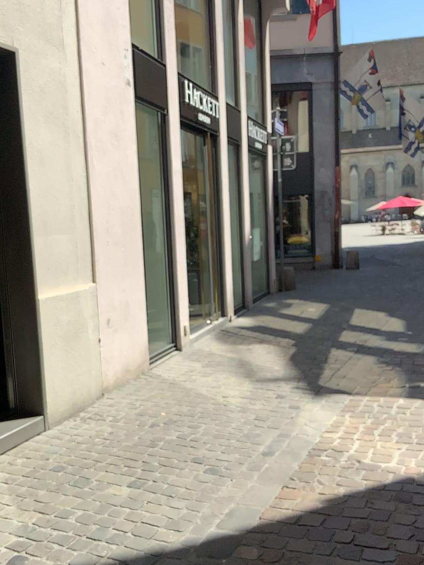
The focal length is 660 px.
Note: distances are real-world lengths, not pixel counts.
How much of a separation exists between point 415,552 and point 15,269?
2.70 meters

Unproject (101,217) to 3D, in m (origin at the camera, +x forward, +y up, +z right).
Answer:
(4.84, 0.48, -0.82)

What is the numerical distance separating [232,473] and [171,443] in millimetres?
539

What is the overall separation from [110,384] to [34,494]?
1.74 metres

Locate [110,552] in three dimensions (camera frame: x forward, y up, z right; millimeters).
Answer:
(2642, -1104, -414)

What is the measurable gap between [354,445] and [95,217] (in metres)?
2.42

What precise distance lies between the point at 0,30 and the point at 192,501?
2.82m

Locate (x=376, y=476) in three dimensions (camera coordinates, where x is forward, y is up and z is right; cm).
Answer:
(331, -97, 82)

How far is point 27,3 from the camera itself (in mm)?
4079

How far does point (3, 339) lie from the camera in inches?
160

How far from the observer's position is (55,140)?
4.42m

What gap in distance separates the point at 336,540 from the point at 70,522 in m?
1.16

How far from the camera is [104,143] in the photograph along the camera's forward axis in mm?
4988

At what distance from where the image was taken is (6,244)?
3.96m

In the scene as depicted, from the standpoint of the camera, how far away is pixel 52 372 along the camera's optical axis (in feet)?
14.1

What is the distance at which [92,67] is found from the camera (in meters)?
4.82

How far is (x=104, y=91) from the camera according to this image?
16.4 feet

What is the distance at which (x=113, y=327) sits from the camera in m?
4.90
